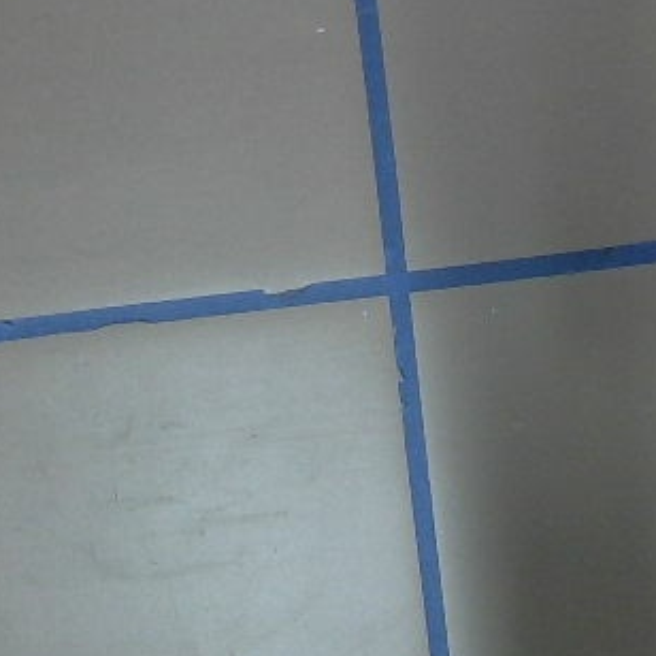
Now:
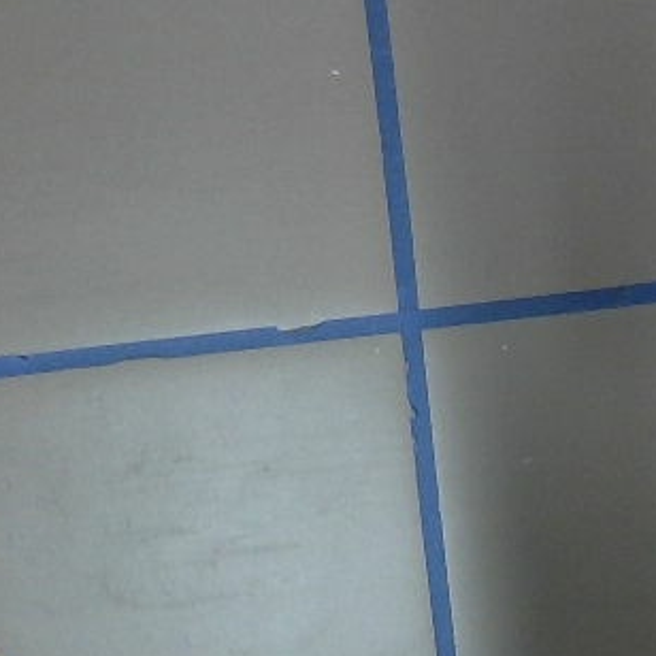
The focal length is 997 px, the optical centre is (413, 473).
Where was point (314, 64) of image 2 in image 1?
[299, 25]
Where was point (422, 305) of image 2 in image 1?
[410, 267]
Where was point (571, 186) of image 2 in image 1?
[559, 147]
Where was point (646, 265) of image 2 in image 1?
[634, 227]
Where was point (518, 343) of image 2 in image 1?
[506, 307]
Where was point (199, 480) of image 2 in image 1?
[185, 447]
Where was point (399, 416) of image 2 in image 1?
[387, 381]
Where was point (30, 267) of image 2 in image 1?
[14, 231]
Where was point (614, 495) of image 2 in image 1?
[603, 460]
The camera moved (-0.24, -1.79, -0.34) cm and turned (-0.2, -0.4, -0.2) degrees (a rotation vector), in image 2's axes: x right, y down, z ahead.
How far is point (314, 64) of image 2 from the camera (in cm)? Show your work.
Same point in image 1: (299, 25)
Lens distortion: small
Without the rotation = (299, 25) rotated by (0.2, 0.4, 0.2) degrees = (307, 21)
Parallax in y = 21 - 64 = -43 px
Pixels from centre = 21 - 473 = -452 px
Depth = (focal length × move down - pixels from centre × move ahead) / parallax = (997 × (-1.79) - (-452) × (-0.34)) / (-43) = (-1784.63 - 153.68) / (-43) = -1938.31 / (-43) = 45.1 cm
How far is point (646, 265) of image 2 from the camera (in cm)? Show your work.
Same point in image 1: (634, 227)
Lens distortion: small
Without the rotation = (634, 227) rotated by (0.2, 0.4, 0.2) degrees = (642, 224)
Parallax in y = 224 - 265 = -41 px
Pixels from centre = 224 - 473 = -249 px
Depth = (focal length × move down - pixels from centre × move ahead) / parallax = (997 × (-1.79) - (-249) × (-0.34)) / (-41) = (-1784.63 - 84.66) / (-41) = -1869.29 / (-41) = 45.6 cm
